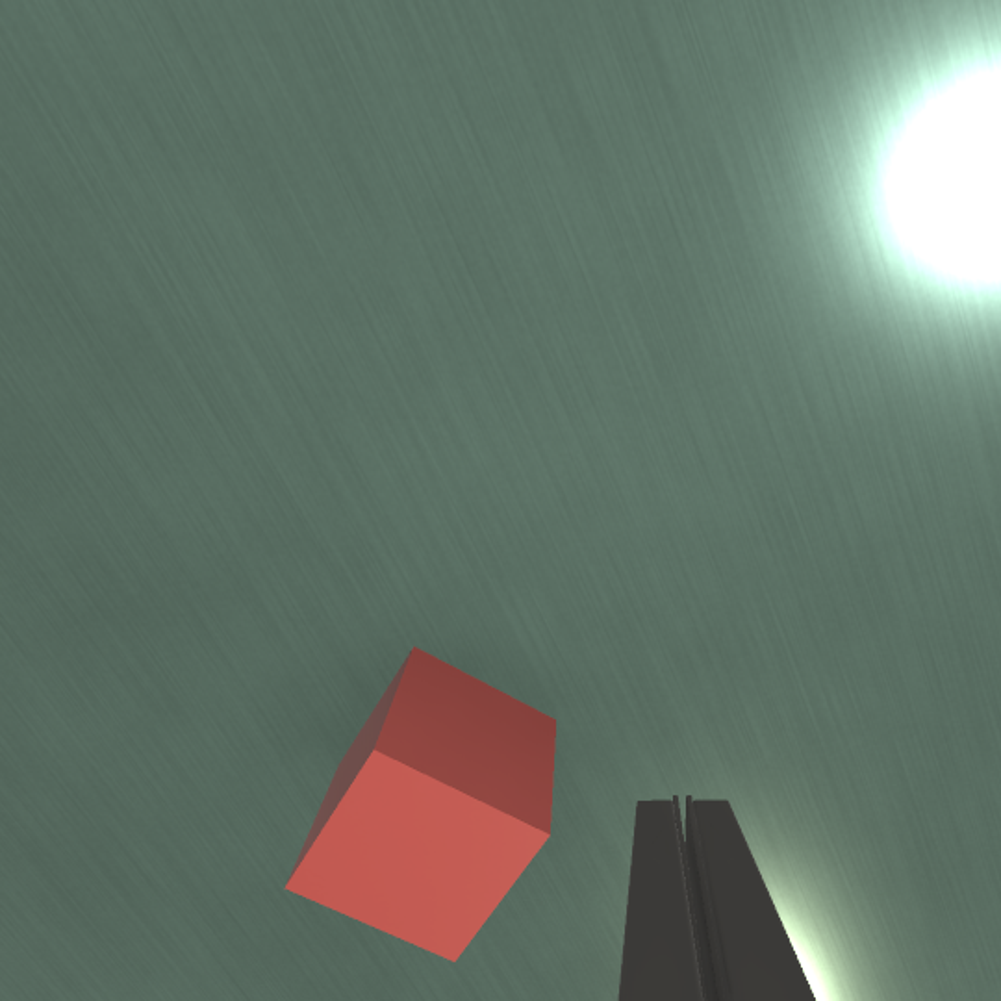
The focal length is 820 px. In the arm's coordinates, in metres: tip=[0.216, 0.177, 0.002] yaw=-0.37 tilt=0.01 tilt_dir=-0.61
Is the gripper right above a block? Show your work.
Block: at (432, 809)
Where the gripper would land: (655, 668)
Gap right in the image ≈ -0.031 m
Gap up in the image ≈ -0.005 m
Image right, in the arm's axes = (cos(yaw), sin(yaw)) = (cos(-0.37), sin(-0.37)) = (0.932, -0.362)
Image up, in the arm's axes = (-sin(yaw), cos(yaw)) = (0.362, 0.932)
Move = gap right × image right + gap up × image up = -0.031 × (0.932, -0.362) + (-0.005) × (0.362, 0.932) = (-0.031, 0.007) m
Goal = tip + move = (0.216, 0.177) + (-0.031, 0.007) = (0.185, 0.184) m
Distance to move = √((-0.031)² + 0.007²) = 0.032 m
Lined up (within 0.02 m)? 0.032 ≥ 0.02, so no
